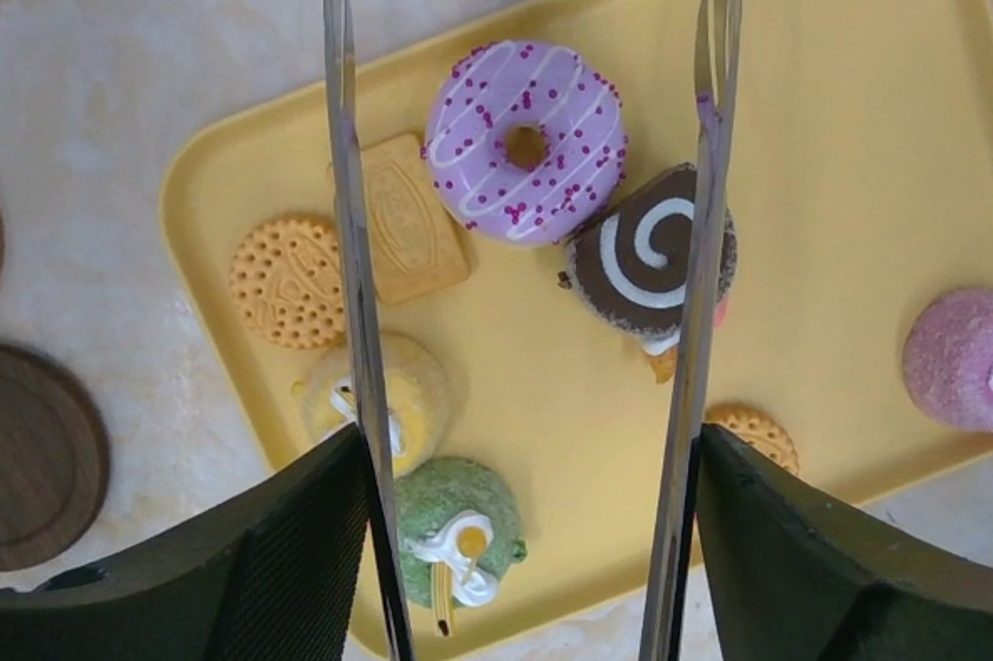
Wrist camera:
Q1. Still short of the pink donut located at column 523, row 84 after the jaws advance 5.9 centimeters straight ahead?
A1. Yes.

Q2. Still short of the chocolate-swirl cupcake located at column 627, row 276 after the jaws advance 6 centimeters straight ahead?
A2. Yes.

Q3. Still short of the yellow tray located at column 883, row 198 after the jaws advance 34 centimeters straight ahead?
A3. No.

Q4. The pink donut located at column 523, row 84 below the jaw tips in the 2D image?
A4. No.

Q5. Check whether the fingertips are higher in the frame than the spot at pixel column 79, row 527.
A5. Yes.

